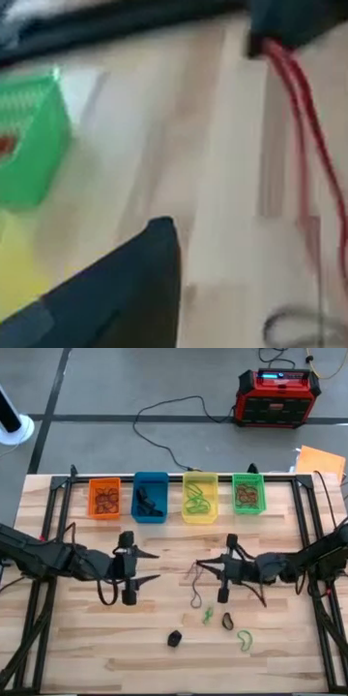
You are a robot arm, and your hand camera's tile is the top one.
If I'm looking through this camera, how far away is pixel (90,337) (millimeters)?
69 millimeters.
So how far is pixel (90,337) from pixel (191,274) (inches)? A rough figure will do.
13 inches.
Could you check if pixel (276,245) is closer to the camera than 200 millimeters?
No.
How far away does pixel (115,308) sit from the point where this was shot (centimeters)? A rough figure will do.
8 centimeters.
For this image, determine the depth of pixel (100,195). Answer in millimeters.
495 millimeters.
